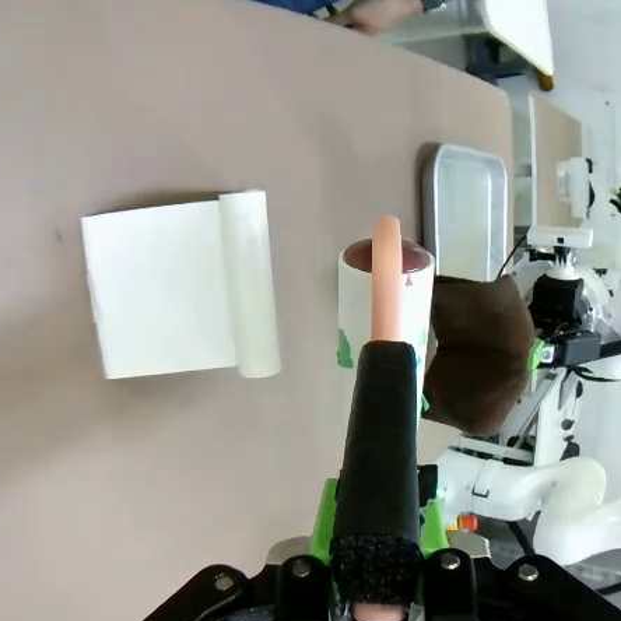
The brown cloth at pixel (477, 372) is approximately 3 in in width.
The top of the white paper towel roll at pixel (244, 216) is 4 in above the work surface.
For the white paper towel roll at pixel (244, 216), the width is 1 in.
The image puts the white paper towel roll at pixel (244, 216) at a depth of 10 in.
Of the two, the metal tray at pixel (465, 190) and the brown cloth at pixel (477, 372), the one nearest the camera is the brown cloth.
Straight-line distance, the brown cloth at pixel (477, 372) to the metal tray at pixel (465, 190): 15 in.
